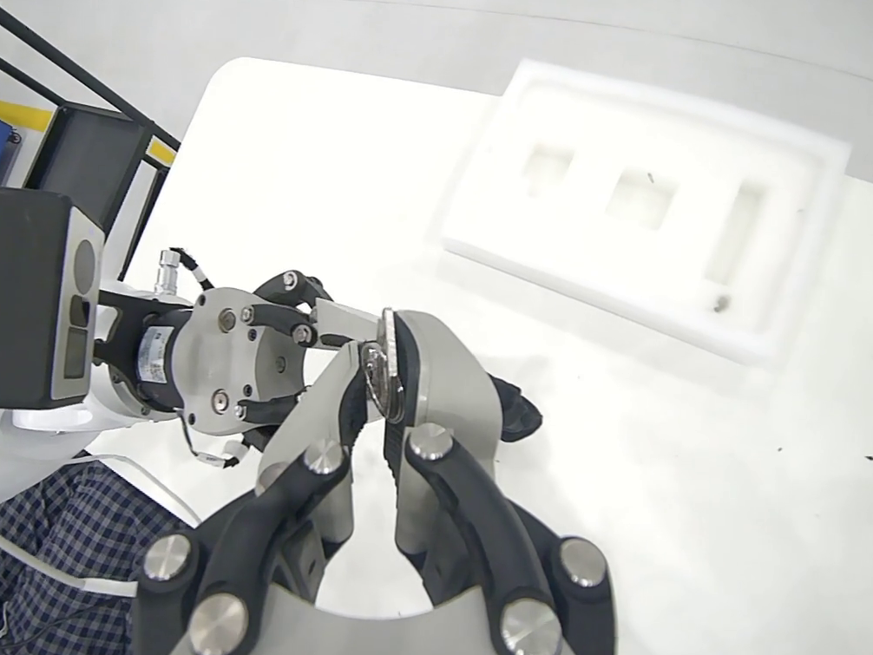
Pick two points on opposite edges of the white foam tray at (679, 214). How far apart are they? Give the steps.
Physical span ≈ 21.1 cm
Edges: (605, 308), (686, 96)
Span in pixels = √((686 − 605)² + (308 − 96)²) = 227 px
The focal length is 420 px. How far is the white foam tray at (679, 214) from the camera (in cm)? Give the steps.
Distance from the camera = focal length × physical span / span in pixels = 420 × 21.1 / 227 = 39.0 cm
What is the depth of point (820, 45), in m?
0.885
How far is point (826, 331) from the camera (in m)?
0.337
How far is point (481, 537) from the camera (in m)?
0.069
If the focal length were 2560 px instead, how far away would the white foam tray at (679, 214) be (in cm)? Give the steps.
Distance from the camera = focal length × physical span / span in pixels = 2560 × 21.1 / 227 = 238.0 cm
